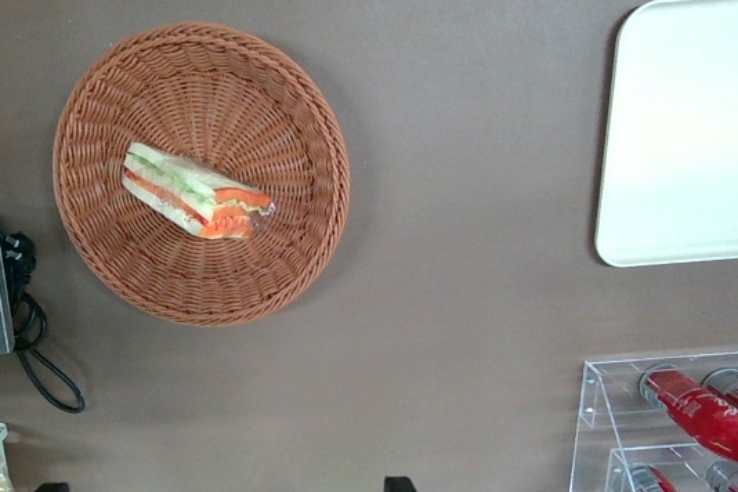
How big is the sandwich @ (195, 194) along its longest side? 13.9cm
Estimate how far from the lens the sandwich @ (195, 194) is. 47.1cm
